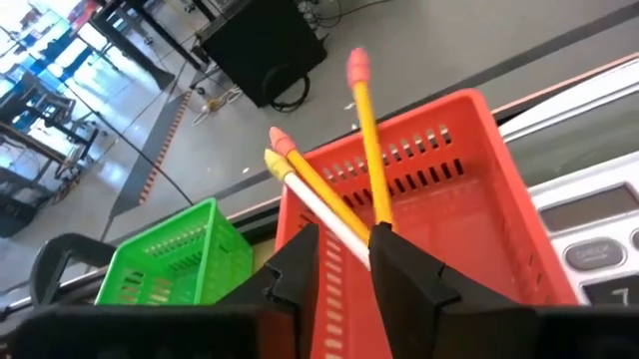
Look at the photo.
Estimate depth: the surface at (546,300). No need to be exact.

10 centimetres

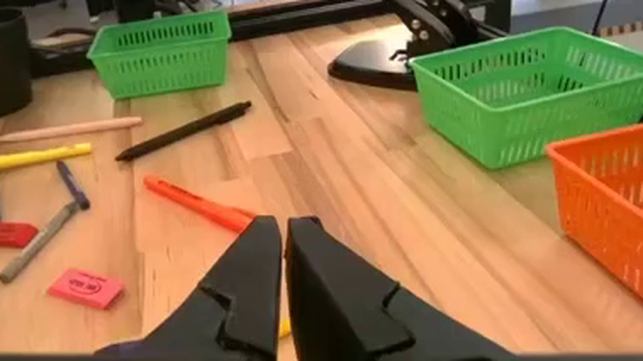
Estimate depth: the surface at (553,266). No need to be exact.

34 centimetres

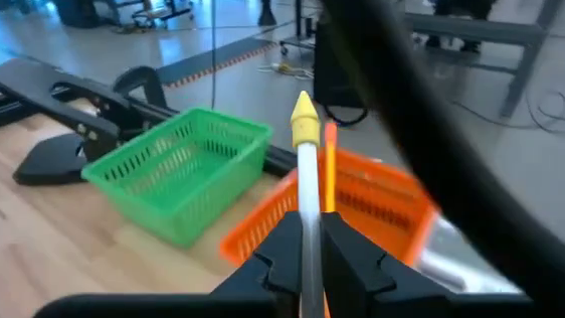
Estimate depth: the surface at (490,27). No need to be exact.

209 centimetres

